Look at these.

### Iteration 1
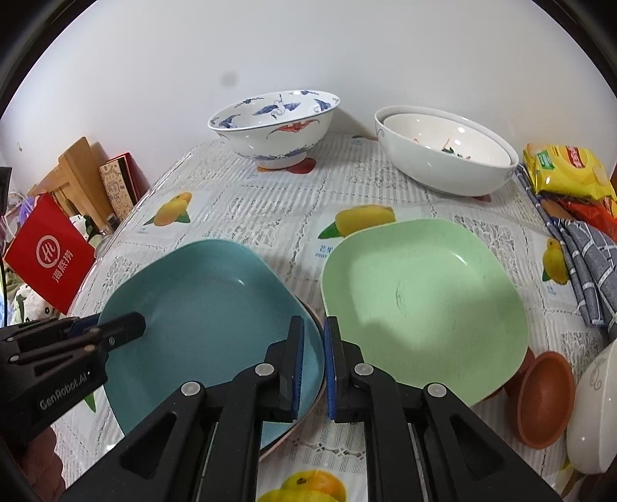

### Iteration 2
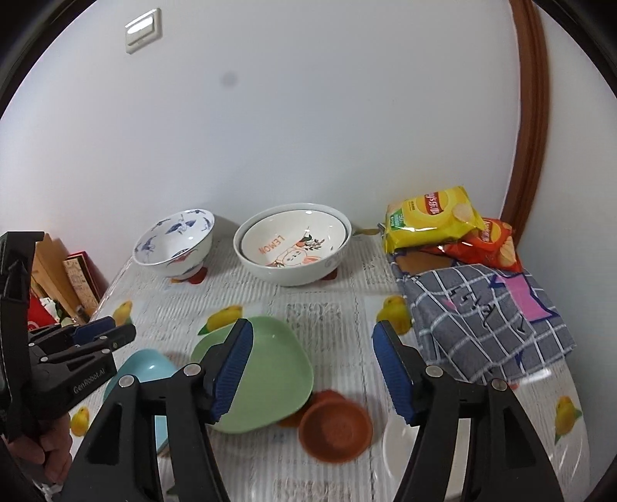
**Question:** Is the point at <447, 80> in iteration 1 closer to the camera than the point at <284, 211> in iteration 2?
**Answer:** Yes

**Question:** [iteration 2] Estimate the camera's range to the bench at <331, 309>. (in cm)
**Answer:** 34.2 centimeters

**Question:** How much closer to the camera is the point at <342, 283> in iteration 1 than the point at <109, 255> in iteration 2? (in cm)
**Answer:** 36.5 centimeters

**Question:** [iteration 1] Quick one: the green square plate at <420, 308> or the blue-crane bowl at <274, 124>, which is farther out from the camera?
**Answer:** The blue-crane bowl

